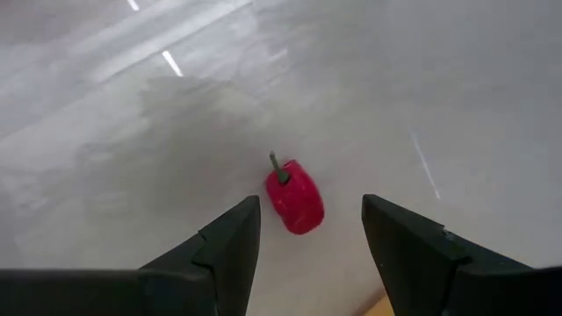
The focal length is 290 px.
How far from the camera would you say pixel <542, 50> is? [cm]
It's roughly 19.4 centimetres from the lens.

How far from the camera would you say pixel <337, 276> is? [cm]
It's roughly 17.1 centimetres from the lens.

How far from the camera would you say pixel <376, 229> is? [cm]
It's roughly 9.1 centimetres from the lens.

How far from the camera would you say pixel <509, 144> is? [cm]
It's roughly 20.1 centimetres from the lens.

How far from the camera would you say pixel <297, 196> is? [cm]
It's roughly 13.0 centimetres from the lens.

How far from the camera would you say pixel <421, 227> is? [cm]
It's roughly 7.5 centimetres from the lens.

